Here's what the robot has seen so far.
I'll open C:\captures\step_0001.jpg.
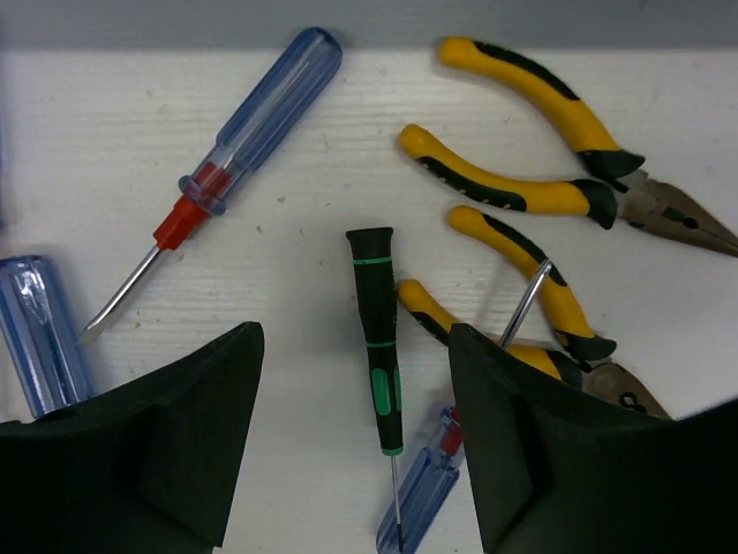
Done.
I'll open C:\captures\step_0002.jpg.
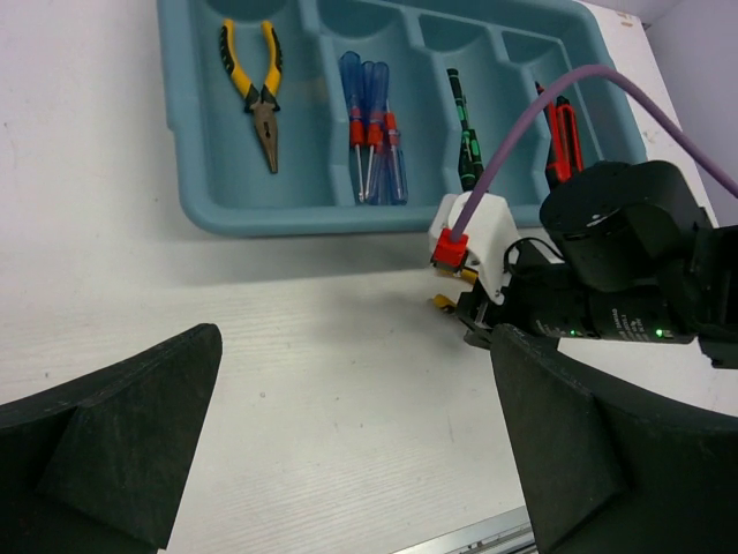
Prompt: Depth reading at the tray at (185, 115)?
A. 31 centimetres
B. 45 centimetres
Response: A

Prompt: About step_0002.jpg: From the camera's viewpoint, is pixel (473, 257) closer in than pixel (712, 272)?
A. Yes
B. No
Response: B

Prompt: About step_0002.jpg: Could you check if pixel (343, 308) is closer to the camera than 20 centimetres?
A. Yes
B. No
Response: B

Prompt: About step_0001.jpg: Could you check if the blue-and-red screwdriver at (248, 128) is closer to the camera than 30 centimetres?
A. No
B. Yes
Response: B

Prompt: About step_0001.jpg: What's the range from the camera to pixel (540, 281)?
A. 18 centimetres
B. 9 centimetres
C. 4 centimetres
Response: A

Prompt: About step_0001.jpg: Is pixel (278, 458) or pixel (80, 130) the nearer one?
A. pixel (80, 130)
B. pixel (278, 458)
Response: A

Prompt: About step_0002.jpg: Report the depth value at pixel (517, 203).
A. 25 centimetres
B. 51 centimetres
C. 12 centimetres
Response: B

